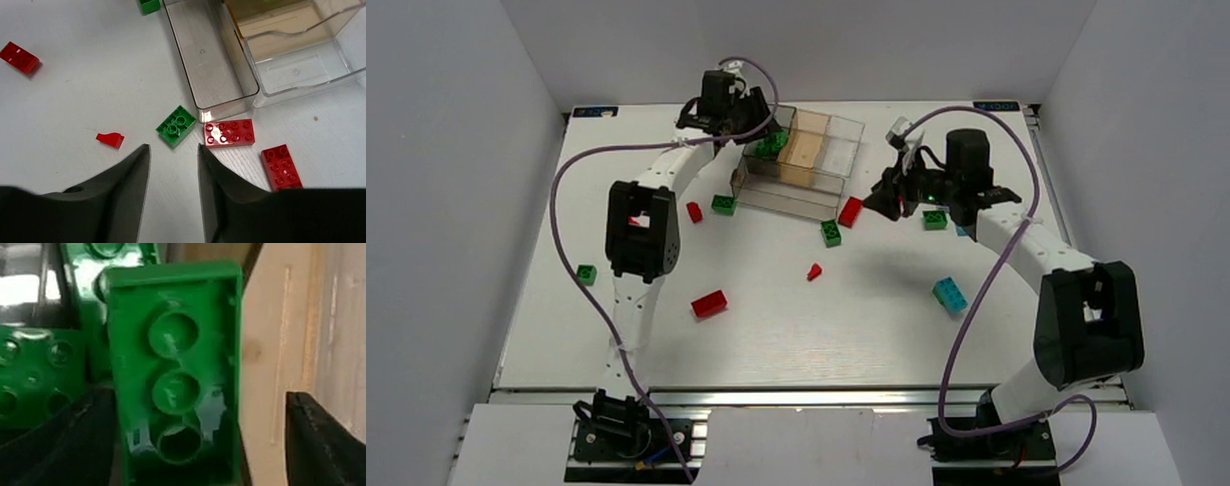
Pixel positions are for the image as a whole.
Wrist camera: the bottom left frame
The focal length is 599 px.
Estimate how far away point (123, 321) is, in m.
0.164
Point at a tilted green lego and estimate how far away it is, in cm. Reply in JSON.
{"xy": [178, 368], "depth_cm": 16.5}
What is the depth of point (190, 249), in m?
0.226
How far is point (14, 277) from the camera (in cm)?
20.2
